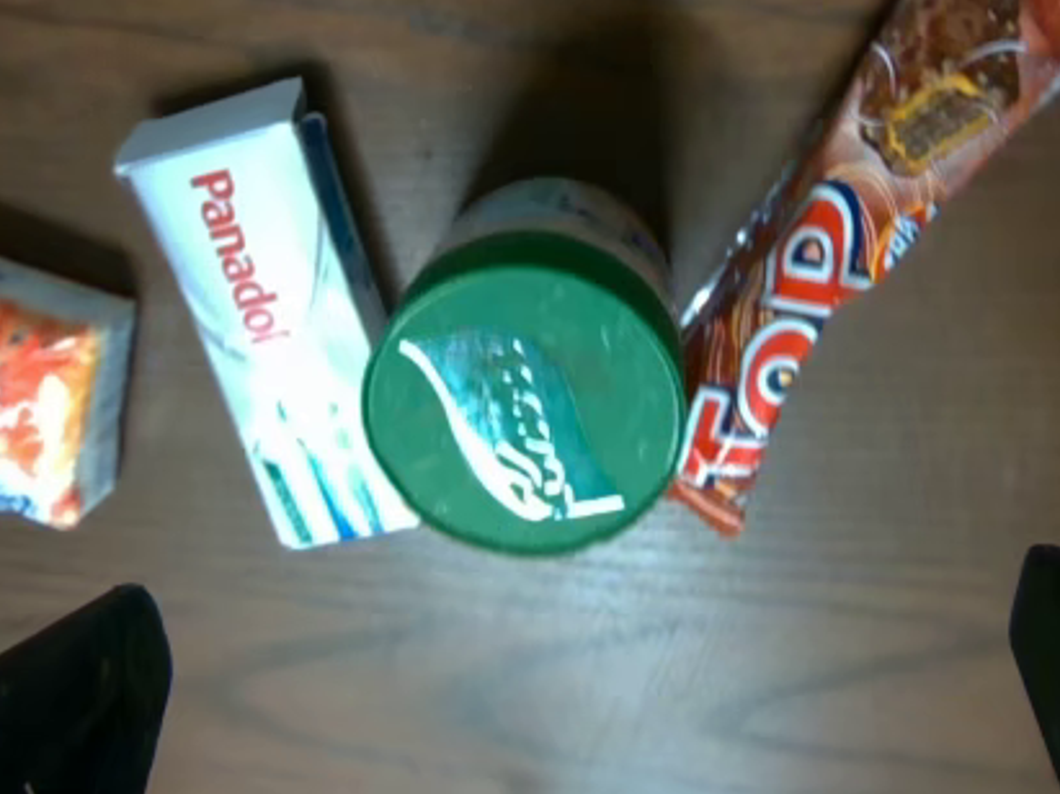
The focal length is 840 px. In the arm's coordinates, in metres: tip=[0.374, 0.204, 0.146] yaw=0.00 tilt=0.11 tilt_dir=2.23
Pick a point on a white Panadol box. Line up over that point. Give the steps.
White Panadol box: pixel (259, 310)
Spot straight below the gripper: (594, 390)
Gap right in the image ≈ -0.093 m
Gap up in the image ≈ -0.005 m (measured in the arm's xy plane; from this camera angle, the point appears above the landing spot)
Image right, in the arm's axes = (cos(yaw), sin(yaw)) = (cos(0.00), sin(0.00)) = (1.000, 0.000)
Image up, in the arm's axes = (-sin(yaw), cos(yaw)) = (0.000, 1.000)
Move = gap right * image right + gap up * image up = -0.093 * (1.000, 0.000) + (-0.005) * (0.000, 1.000) = (-0.093, -0.005) m
Target = tip + move = (0.374, 0.204) + (-0.093, -0.005) = (0.281, 0.199) m
Distance to move = sqrt((-0.093)^2 + (-0.005)^2) = 0.093 m
Lined up before the move (within 0.02 m)? 0.093 >= 0.02, so no
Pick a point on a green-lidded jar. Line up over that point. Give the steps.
Green-lidded jar: pixel (524, 403)
Spot straight below the gripper: (594, 390)
Gap right in the image ≈ -0.013 m
Gap up in the image ≈ -0.002 m
Image right, in the arm's axes = (cos(yaw), sin(yaw)) = (cos(0.00), sin(0.00)) = (1.000, 0.000)
Image up, in the arm's axes = (-sin(yaw), cos(yaw)) = (0.000, 1.000)
Move = gap right * image right + gap up * image up = -0.013 * (1.000, 0.000) + (-0.002) * (0.000, 1.000) = (-0.013, -0.002) m
Target = tip + move = (0.374, 0.204) + (-0.013, -0.002) = (0.361, 0.202) m
Distance to move = sqrt((-0.013)^2 + (-0.002)^2) = 0.013 m
Lined up before the move (within 0.02 m)? 0.013 < 0.02, so yes
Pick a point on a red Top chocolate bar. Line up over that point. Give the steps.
Red Top chocolate bar: pixel (888, 197)
Spot straight below the gripper: (594, 390)
Gap right in the image ≈ 0.069 m
Gap up in the image ≈ 0.028 m
Image right, in the arm's axes = (cos(yaw), sin(yaw)) = (cos(0.00), sin(0.00)) = (1.000, 0.000)
Image up, in the arm's axes = (-sin(yaw), cos(yaw)) = (0.000, 1.000)
Move = gap right * image right + gap up * image up = 0.069 * (1.000, 0.000) + 0.028 * (0.000, 1.000) = (0.069, 0.028) m
Target = tip + move = (0.374, 0.204) + (0.069, 0.028) = (0.443, 0.232) m
Distance to move = sqrt(0.069^2 + 0.028^2) = 0.074 m
Lined up before the move (within 0.02 m)? 0.074 >= 0.02, so no
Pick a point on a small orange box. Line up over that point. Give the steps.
Small orange box: pixel (16, 393)
Spot straight below the gripper: (594, 390)
Gap right in the image ≈ -0.164 m
Gap up in the image ≈ -0.029 m
Image right, in the arm's axes = (cos(yaw), sin(yaw)) = (cos(0.00), sin(0.00)) = (1.000, 0.000)
Image up, in the arm's axes = (-sin(yaw), cos(yaw)) = (0.000, 1.000)
Move = gap right * image right + gap up * image up = -0.164 * (1.000, 0.000) + (-0.029) * (0.000, 1.000) = (-0.164, -0.029) m
Target = tip + move = (0.374, 0.204) + (-0.164, -0.029) = (0.210, 0.175) m
Distance to move = sqrt((-0.164)^2 + (-0.029)^2) = 0.167 m
Lined up before the move (within 0.02 m)? 0.167 >= 0.02, so no
